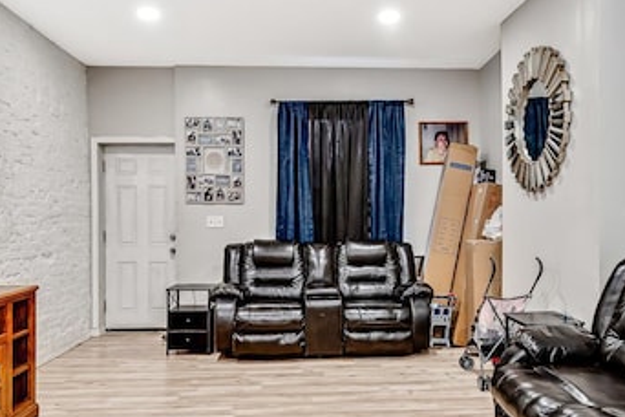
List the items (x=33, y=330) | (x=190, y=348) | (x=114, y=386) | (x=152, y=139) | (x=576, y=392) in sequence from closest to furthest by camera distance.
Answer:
(x=576, y=392) < (x=33, y=330) < (x=114, y=386) < (x=190, y=348) < (x=152, y=139)

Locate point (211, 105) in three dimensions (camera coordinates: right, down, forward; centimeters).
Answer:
(-103, -106, 628)

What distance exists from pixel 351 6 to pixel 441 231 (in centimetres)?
244

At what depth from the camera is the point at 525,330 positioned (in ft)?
9.96

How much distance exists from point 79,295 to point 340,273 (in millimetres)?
2566

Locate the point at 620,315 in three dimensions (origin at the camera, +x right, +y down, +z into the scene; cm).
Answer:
(147, 51, 278)

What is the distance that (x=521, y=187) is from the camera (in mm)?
4430

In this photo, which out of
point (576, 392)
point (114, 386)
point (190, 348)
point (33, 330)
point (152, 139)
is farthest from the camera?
point (152, 139)

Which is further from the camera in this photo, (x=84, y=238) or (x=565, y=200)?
(x=84, y=238)

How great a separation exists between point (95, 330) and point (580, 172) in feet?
16.3

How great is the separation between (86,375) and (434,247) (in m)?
3.32

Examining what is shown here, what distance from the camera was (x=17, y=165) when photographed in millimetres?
4727

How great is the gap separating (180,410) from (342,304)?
1.87m

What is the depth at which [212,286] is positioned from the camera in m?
5.80

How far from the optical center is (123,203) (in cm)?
648

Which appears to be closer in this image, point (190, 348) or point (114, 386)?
point (114, 386)

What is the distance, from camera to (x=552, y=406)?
2295 mm

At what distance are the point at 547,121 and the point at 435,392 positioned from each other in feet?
6.43

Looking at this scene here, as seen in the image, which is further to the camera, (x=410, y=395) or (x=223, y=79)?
(x=223, y=79)

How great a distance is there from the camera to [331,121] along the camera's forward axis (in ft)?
20.5

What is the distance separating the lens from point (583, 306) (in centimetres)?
346

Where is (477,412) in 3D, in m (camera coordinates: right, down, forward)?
(1.00, 1.23, 3.55)

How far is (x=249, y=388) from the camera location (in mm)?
4241
